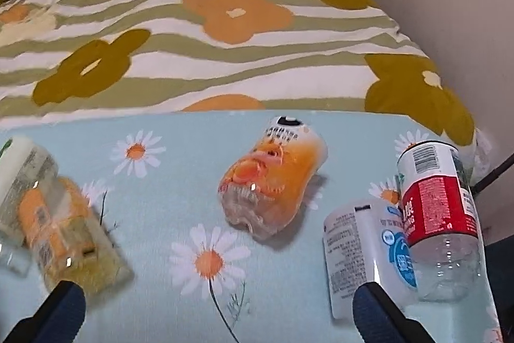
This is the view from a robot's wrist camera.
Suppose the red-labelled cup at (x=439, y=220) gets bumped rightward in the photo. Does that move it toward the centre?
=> No
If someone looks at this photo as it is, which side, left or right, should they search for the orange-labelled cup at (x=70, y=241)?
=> Left
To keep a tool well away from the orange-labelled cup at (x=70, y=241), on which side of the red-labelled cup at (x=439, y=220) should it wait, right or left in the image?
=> Right
